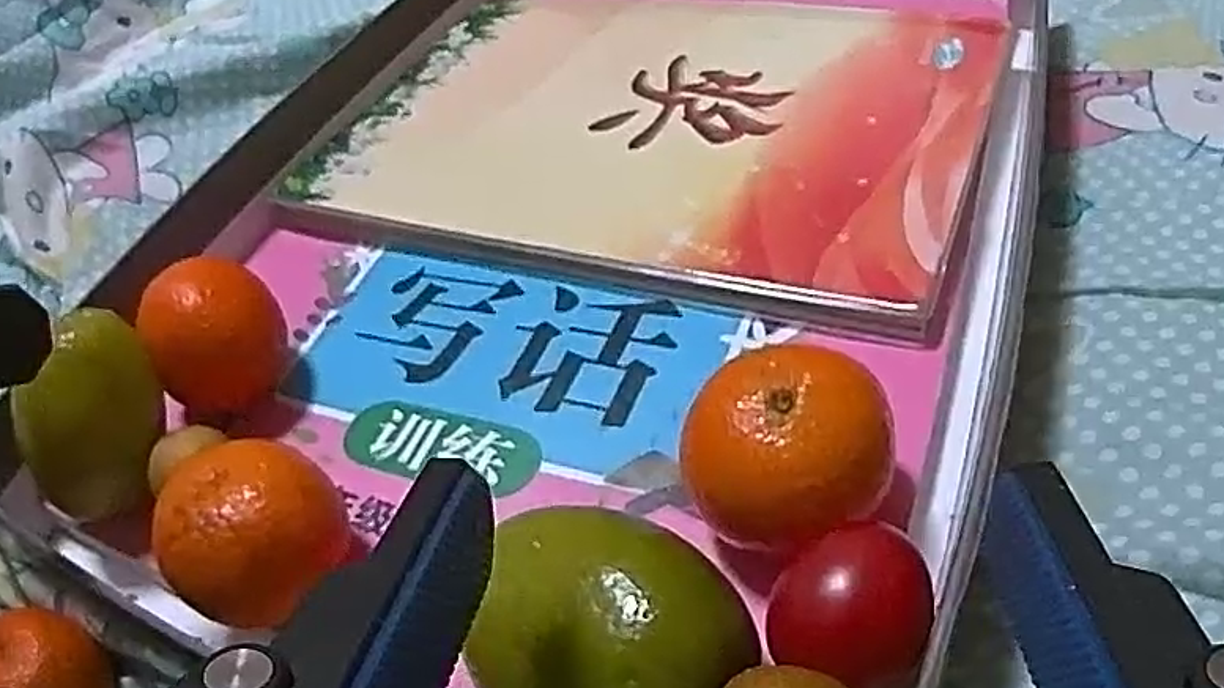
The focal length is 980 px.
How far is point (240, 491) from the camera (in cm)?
16.2
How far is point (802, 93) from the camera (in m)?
0.289
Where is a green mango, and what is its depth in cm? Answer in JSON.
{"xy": [608, 646], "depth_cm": 12.9}
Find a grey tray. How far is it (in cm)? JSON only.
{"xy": [991, 315], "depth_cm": 21.0}
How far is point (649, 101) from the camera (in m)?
0.295
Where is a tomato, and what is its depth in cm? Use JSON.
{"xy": [853, 606], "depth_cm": 14.0}
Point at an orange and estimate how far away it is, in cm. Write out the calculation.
Position in the image: (790, 444)
Edge pixels: (687, 497), (888, 395)
Size in the image = √((888 - 687)² + (497 - 395)²) = 225 px
Actual size ≈ 4.0 cm
Distance from the camera = focal length · actual size / size in the image = 980 · 4.0 / 225 = 17.4 cm
